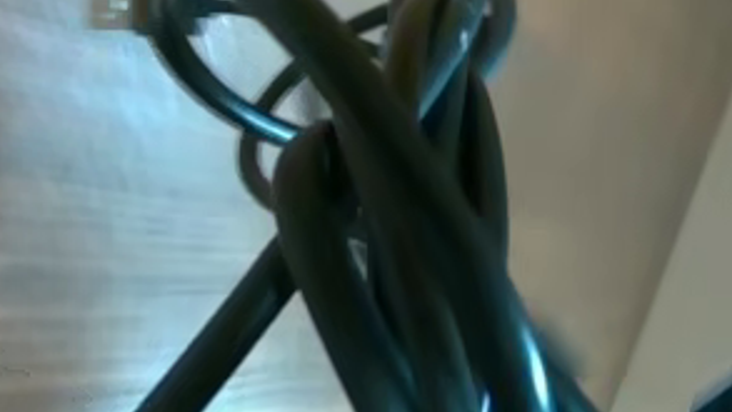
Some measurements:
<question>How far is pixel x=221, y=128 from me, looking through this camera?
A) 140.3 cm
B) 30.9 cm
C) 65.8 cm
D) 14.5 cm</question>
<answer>B</answer>
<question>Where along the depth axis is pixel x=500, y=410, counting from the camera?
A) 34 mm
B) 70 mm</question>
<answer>B</answer>
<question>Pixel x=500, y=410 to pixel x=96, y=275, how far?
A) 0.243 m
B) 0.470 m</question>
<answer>A</answer>
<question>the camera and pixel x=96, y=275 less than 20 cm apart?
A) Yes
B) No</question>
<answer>B</answer>
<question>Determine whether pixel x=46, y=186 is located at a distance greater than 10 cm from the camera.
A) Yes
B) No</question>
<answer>A</answer>
